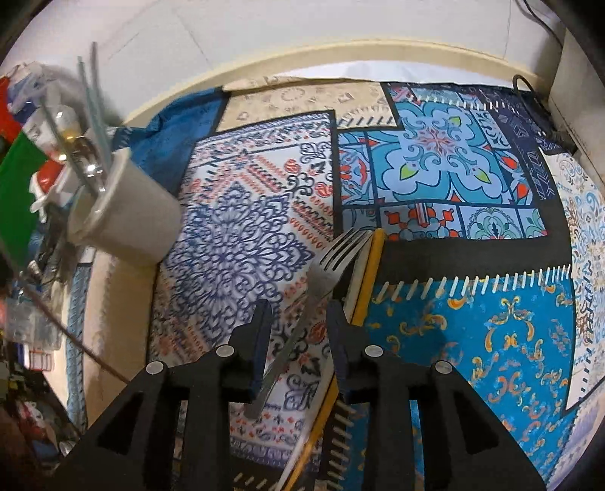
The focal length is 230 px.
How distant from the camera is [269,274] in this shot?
171mm

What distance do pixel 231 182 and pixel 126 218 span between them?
0.342 ft

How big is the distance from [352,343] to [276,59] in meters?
0.328

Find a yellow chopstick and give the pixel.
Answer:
(369, 280)

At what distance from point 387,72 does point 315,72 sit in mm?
92

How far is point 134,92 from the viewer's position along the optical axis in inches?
10.33

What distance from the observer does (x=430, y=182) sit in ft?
0.520

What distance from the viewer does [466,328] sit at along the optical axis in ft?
0.388

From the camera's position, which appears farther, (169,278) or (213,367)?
(169,278)

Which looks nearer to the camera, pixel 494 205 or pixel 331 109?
pixel 494 205

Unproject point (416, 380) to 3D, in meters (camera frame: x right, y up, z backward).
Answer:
(0.040, -0.044, -0.061)

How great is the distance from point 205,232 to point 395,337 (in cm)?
17.6

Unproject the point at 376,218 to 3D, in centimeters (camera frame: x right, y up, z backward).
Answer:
(6.0, 2.3, -16.3)

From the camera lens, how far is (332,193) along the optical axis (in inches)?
7.06

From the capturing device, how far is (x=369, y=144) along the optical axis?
187 millimetres

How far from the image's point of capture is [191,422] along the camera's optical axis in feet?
0.146

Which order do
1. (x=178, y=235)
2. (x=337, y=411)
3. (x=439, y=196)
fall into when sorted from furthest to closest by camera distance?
(x=178, y=235) → (x=439, y=196) → (x=337, y=411)

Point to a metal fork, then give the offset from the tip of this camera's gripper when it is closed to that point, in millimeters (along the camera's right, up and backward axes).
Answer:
(333, 261), offset (24, 29, -22)

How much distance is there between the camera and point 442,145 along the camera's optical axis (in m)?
0.167
